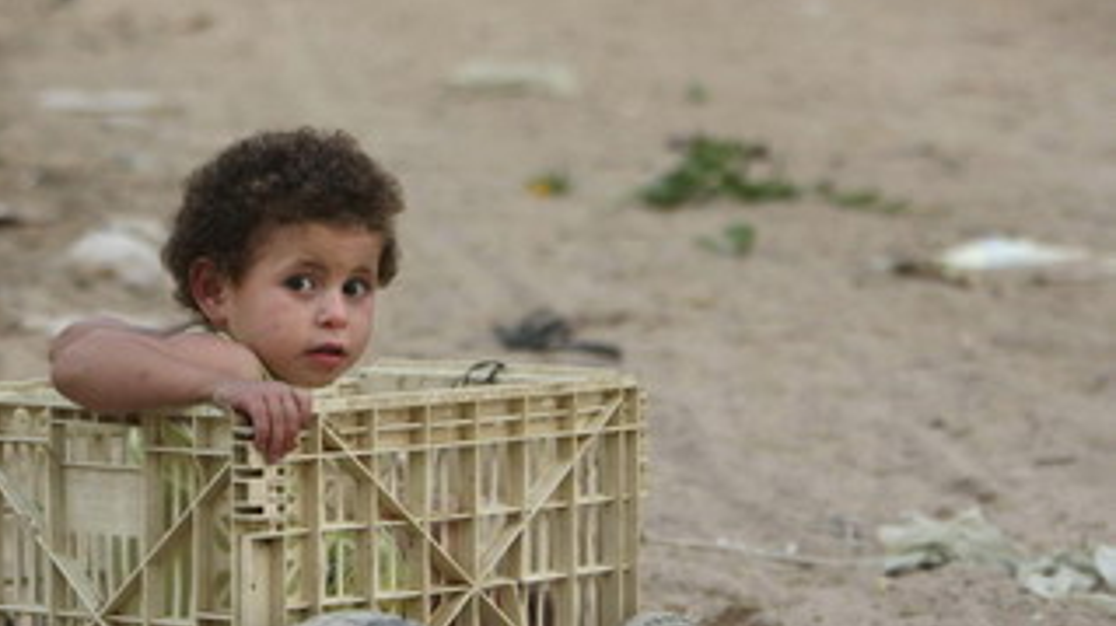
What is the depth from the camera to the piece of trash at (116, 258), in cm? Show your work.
Edge pixels: (63, 256), (168, 278)
Physical size across the view ≈ 40.7 cm
Apparent size = sqrt((168 - 63)^2 + (278 - 256)^2) = 107 px
Focal length ≈ 2830 px
Depth = focal length * physical size / apparent size = 2830 * 40.7 / 107 = 1076.5 cm
